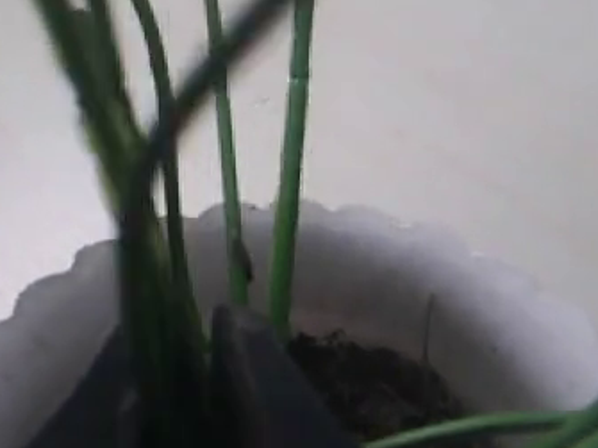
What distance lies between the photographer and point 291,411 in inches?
3.63

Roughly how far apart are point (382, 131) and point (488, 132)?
1.23 inches

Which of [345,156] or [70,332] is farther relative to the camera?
[345,156]

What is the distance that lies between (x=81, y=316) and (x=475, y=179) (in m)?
0.14

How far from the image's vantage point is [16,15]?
0.32m

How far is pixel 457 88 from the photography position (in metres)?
0.29

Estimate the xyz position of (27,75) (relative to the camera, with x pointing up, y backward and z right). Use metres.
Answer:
(0.052, -0.300, -0.095)

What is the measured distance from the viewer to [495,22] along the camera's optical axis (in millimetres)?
309

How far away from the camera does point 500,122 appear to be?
0.914 ft

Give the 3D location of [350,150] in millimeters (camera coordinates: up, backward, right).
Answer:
(23, -273, 16)

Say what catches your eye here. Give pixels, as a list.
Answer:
- dark soil (386,398)

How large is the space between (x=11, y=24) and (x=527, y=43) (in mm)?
186

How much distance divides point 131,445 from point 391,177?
190mm

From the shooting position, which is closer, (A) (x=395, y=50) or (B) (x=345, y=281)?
(B) (x=345, y=281)

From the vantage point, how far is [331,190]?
0.863 feet

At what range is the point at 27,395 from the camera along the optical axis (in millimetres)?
146

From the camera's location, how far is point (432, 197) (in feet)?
0.85
